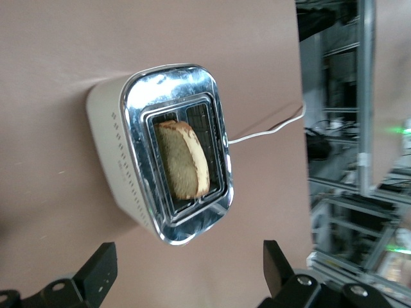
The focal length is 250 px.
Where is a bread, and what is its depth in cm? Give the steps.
Position in the image: (182, 160)
Opposite edges: (174, 120), (194, 198)
Size in pixels = sqrt((194 - 174)^2 + (198 - 120)^2) = 81 px
True size ≈ 10.5 cm
Depth = focal length * true size / size in pixels = 250 * 10.5 / 81 = 32.4 cm
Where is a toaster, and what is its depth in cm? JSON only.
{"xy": [142, 150], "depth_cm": 30.4}
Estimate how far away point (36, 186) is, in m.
0.389
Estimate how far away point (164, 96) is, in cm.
31.0
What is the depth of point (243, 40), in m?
0.627
